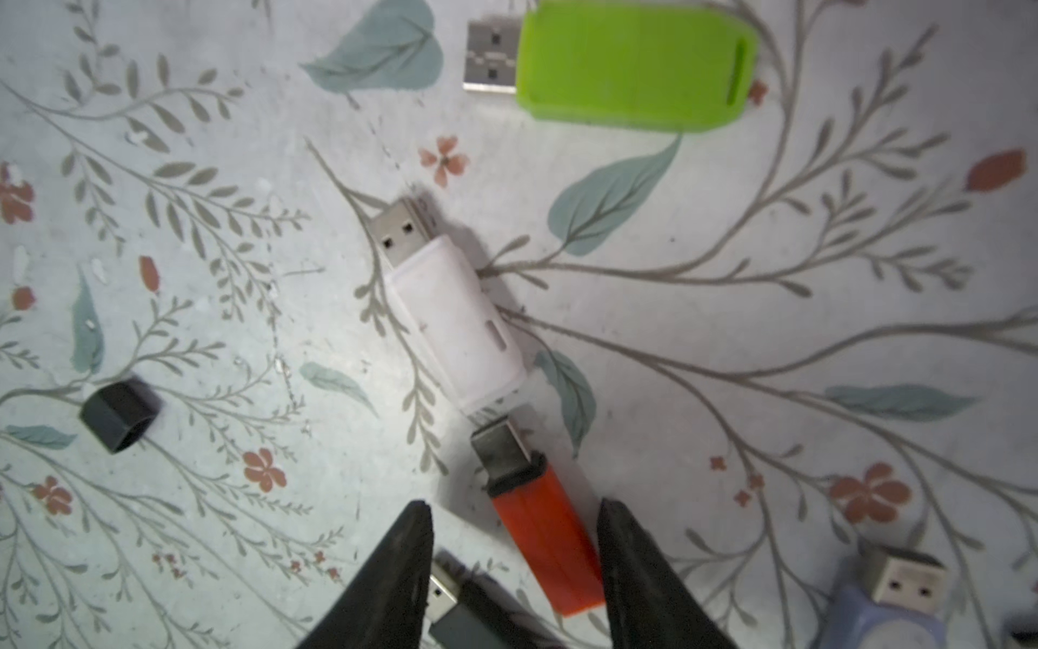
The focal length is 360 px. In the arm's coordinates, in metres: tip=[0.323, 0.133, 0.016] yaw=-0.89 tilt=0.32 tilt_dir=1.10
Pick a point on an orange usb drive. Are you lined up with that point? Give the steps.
Orange usb drive: pixel (542, 542)
Spot straight below the gripper: (517, 524)
Gap right in the picture ≈ 0.007 m
Gap up in the picture ≈ -0.002 m
Picture right, in the arm's axes = (cos(yaw), sin(yaw)) = (cos(-0.89), sin(-0.89)) = (0.629, -0.777)
Picture up, in the arm's axes = (-sin(yaw), cos(yaw)) = (0.777, 0.629)
Move = gap right × picture right + gap up × picture up = 0.007 × (0.629, -0.777) + (-0.002) × (0.777, 0.629) = (0.003, -0.007) m
New position = tip + move = (0.323, 0.133) + (0.003, -0.007) = (0.326, 0.126) m
Length of the move = √(0.003² + (-0.007)²) = 0.008 m
Lined up (within 0.02 m)? 0.008 < 0.02, so yes
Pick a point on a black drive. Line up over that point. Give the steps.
Black drive: pixel (466, 613)
Spot straight below the gripper: (517, 524)
Gap right in the picture ≈ -0.014 m
Gap up in the picture ≈ -0.028 m
Picture right, in the arm's axes = (cos(yaw), sin(yaw)) = (cos(-0.89), sin(-0.89)) = (0.629, -0.777)
Picture up, in the arm's axes = (-sin(yaw), cos(yaw)) = (0.777, 0.629)
Move = gap right × picture right + gap up × picture up = -0.014 × (0.629, -0.777) + (-0.028) × (0.777, 0.629) = (-0.031, -0.007) m
New position = tip + move = (0.323, 0.133) + (-0.031, -0.007) = (0.292, 0.126) m
Length of the move = √((-0.031)² + (-0.007)²) = 0.032 m
Already lined up (within 0.02 m)? 0.032 ≥ 0.02, so no
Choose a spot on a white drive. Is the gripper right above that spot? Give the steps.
White drive: pixel (454, 320)
Spot straight below the gripper: (517, 524)
Gap right in the picture ≈ -0.015 m
Gap up in the picture ≈ 0.052 m
Picture right, in the arm's axes = (cos(yaw), sin(yaw)) = (cos(-0.89), sin(-0.89)) = (0.629, -0.777)
Picture up, in the arm's axes = (-sin(yaw), cos(yaw)) = (0.777, 0.629)
Move = gap right × picture right + gap up × picture up = -0.015 × (0.629, -0.777) + 0.052 × (0.777, 0.629) = (0.031, 0.044) m
New position = tip + move = (0.323, 0.133) + (0.031, 0.044) = (0.354, 0.177) m
Length of the move = √(0.031² + 0.044²) = 0.054 m
Lined up (within 0.02 m)? 0.054 ≥ 0.02, so no
